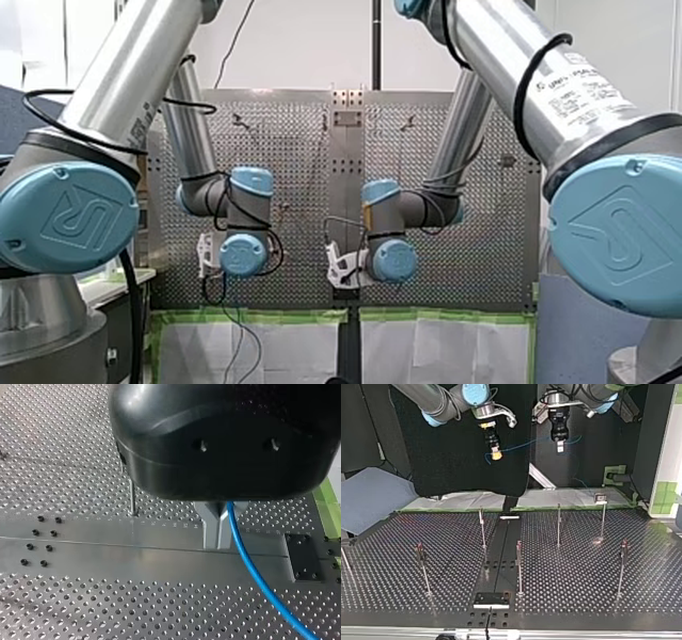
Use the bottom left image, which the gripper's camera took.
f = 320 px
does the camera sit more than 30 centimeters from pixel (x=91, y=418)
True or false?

true

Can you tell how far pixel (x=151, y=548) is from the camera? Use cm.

56.8 centimeters

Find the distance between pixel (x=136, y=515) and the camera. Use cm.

61.4 centimeters

